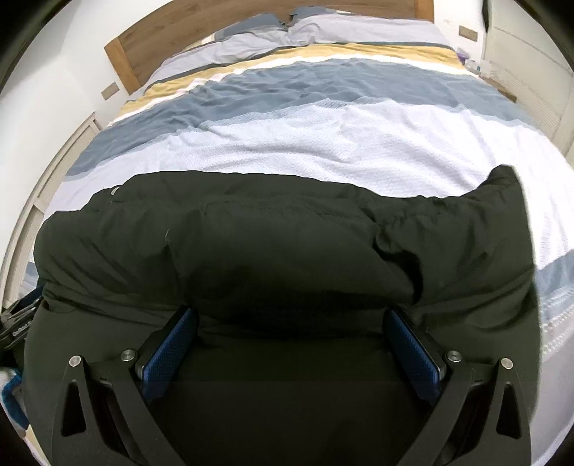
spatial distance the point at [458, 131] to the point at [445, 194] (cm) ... 13
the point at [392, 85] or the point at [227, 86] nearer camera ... point at [392, 85]
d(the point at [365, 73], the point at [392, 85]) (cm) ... 8
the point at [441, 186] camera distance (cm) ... 15
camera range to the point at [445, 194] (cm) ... 15
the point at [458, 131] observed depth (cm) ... 18
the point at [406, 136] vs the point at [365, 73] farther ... point at [365, 73]
